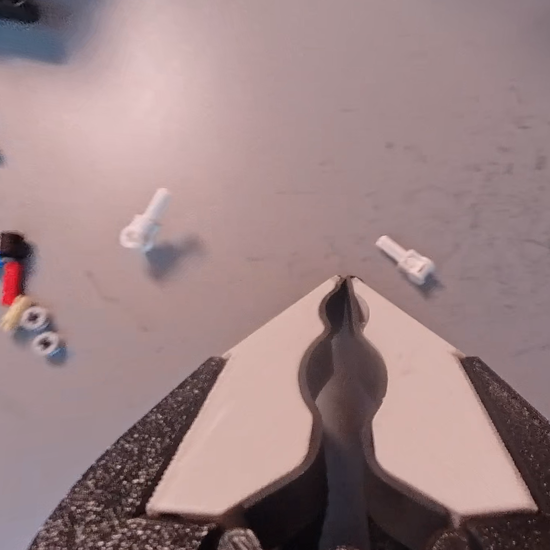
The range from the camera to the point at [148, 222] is 160 millimeters.
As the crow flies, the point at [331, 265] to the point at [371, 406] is 56 millimeters.
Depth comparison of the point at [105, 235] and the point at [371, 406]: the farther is the point at [105, 235].
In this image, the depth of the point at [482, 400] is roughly 75 millimeters.
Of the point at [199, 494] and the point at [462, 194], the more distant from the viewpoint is the point at [462, 194].
